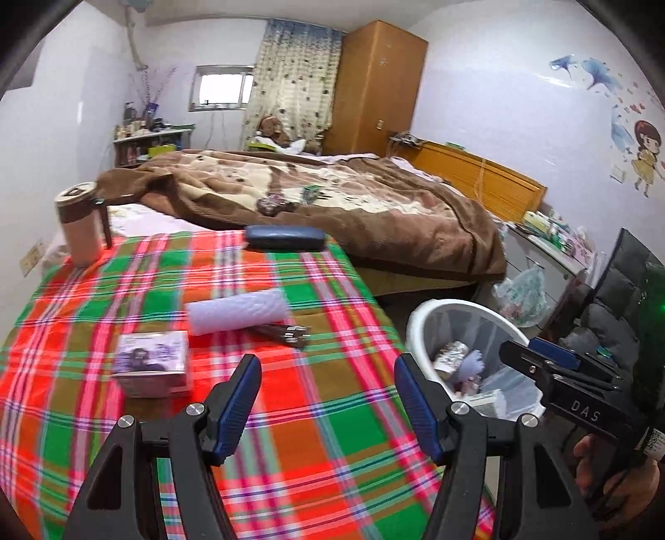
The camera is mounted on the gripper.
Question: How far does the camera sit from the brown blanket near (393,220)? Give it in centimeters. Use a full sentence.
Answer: Relative to the camera, the brown blanket near (393,220) sits at a depth of 78.0 cm.

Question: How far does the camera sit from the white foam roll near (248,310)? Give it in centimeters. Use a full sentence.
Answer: Relative to the camera, the white foam roll near (248,310) sits at a depth of 24.3 cm.

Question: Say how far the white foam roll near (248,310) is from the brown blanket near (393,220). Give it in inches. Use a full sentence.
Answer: The white foam roll near (248,310) and the brown blanket near (393,220) sit about 25.8 in from each other.

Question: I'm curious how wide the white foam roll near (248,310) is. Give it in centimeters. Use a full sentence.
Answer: Edge to edge, the white foam roll near (248,310) spans 3.4 cm.

